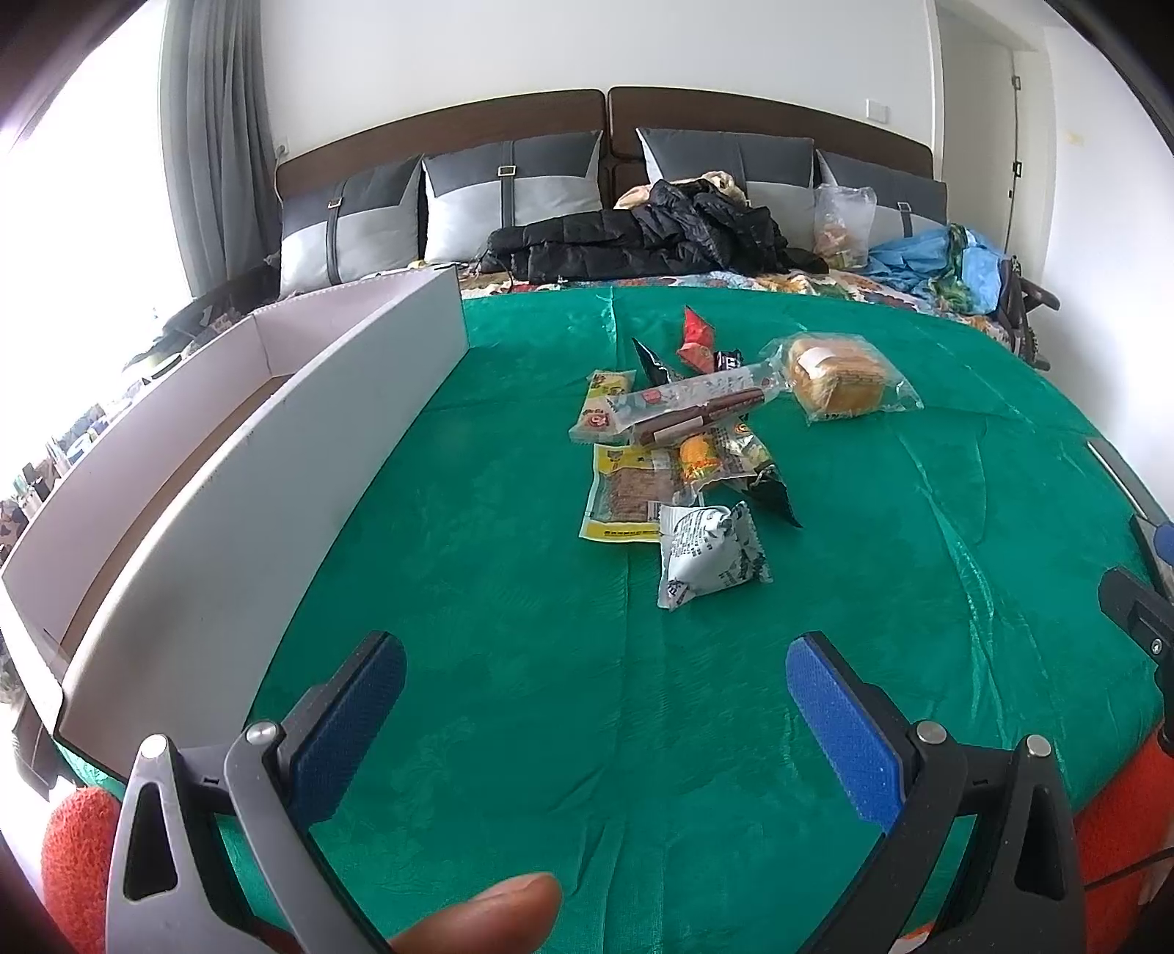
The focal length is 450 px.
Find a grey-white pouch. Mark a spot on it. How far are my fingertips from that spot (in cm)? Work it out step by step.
Where the fingertips would meet: pixel (591, 621), depth ≈ 13.1 cm
Grey-white pouch: pixel (709, 555), depth ≈ 20.0 cm
Forward = object depth - fingertip depth = 20.0 - 13.1 = 6.9 cm
Right of the fingertips ≈ 5.4 cm
Down from the fingertips ≈ -1.1 cm
Total distance = sqrt(forward^2 + right^2 + down^2) = sqrt(6.9^2 + 5.4^2 + (-1.1)^2) = 8.8 cm
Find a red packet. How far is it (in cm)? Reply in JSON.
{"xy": [694, 338], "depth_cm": 40.4}
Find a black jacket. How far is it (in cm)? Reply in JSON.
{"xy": [646, 235], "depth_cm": 96.4}
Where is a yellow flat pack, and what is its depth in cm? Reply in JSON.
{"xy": [632, 496], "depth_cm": 26.4}
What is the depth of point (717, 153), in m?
1.03
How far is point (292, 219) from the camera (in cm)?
107.0
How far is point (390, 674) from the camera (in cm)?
9.7
